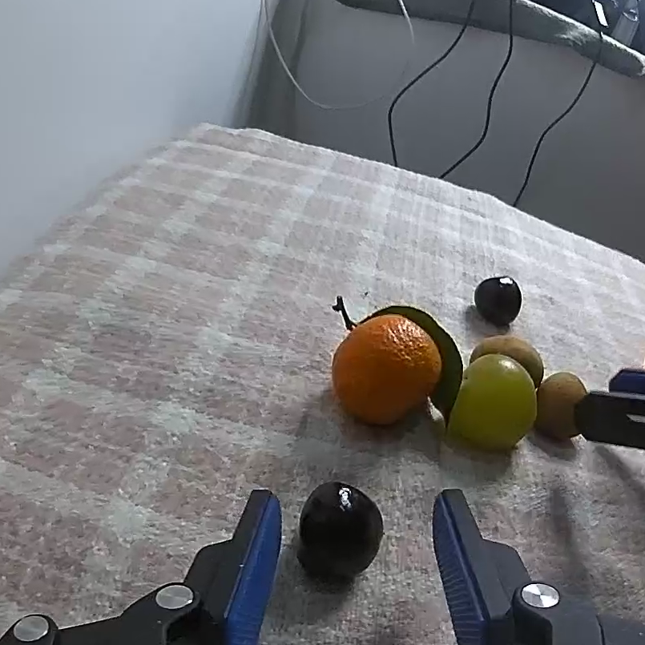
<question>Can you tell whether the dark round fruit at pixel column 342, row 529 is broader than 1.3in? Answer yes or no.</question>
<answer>No.</answer>
